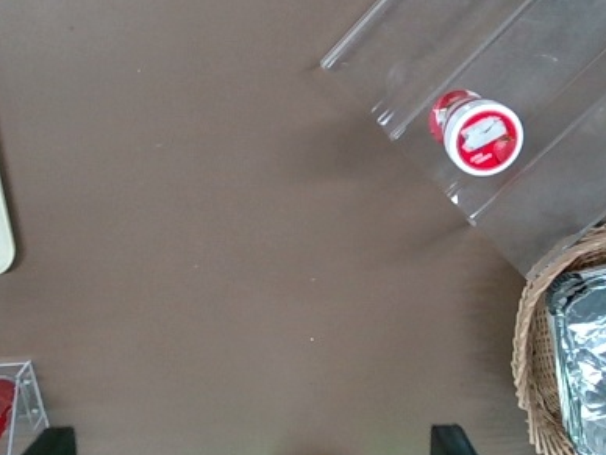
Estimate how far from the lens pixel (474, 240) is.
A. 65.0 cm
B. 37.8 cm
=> A. 65.0 cm
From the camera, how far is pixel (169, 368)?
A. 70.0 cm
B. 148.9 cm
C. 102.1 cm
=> A. 70.0 cm
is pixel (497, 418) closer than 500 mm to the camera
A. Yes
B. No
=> B. No
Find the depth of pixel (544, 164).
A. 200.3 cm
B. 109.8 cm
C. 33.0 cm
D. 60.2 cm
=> D. 60.2 cm
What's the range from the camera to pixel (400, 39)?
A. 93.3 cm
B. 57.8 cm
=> B. 57.8 cm
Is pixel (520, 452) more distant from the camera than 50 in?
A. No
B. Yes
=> A. No
